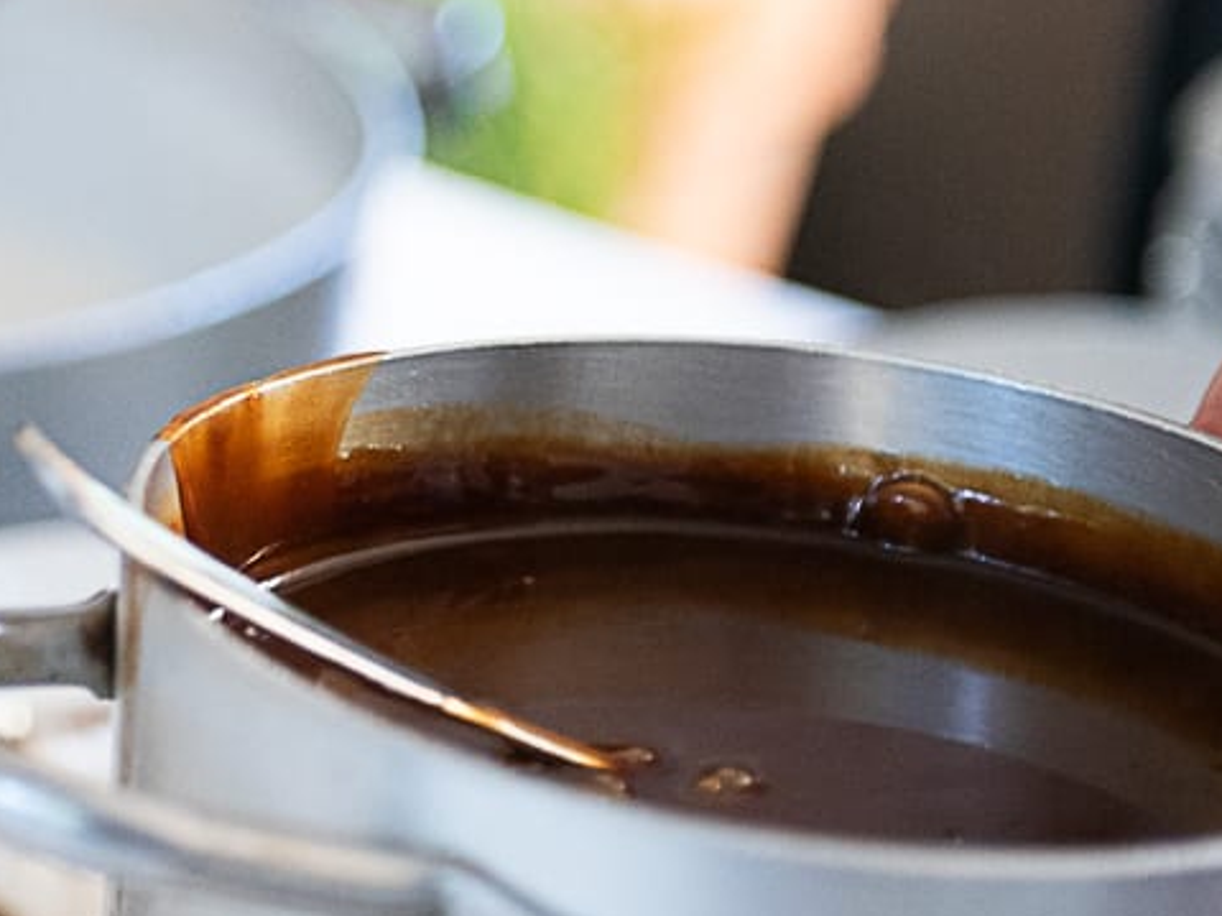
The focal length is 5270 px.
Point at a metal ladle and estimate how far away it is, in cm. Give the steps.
Location: (279, 613)
Endpoints: (16, 450), (623, 784)
Size in pixels = sqrt((623 - 16)^2 + (784 - 450)^2) = 693 px
Real size ≈ 8.8 cm
Depth = focal length * real size / size in pixels = 5270 * 8.8 / 693 = 66.9 cm
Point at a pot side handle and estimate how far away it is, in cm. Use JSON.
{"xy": [223, 850], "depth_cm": 62.6}
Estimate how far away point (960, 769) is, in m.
0.704
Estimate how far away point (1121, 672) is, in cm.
73.1
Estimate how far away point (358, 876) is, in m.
0.629
